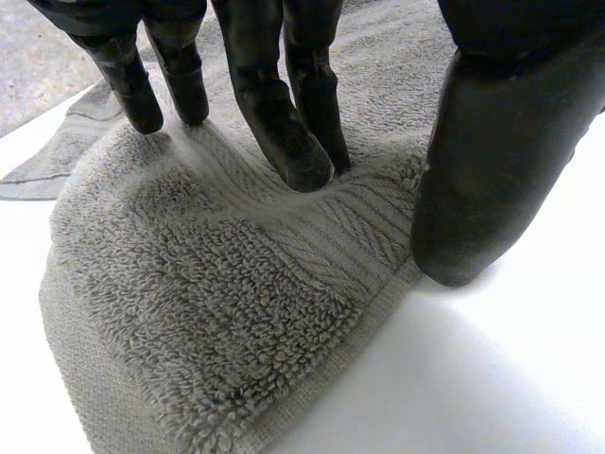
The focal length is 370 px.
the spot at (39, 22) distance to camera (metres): 0.541
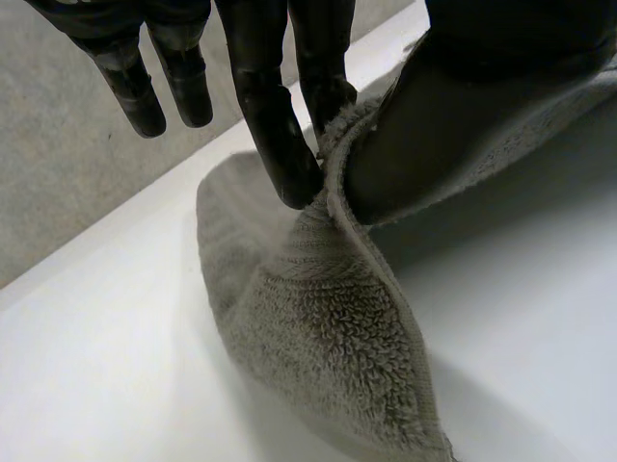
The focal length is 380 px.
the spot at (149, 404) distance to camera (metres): 0.256
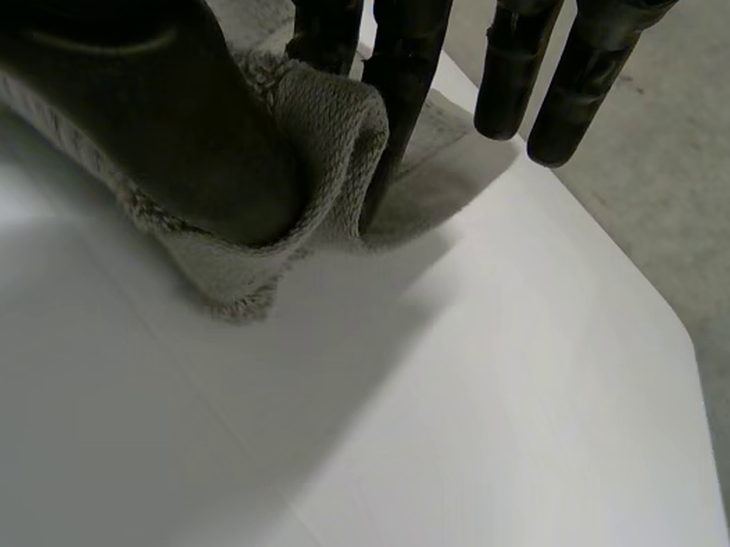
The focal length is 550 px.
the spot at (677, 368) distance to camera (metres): 0.442
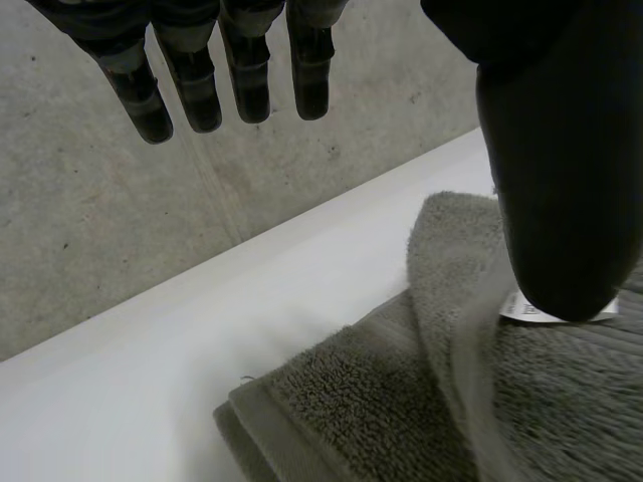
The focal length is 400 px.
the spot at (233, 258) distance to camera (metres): 0.547
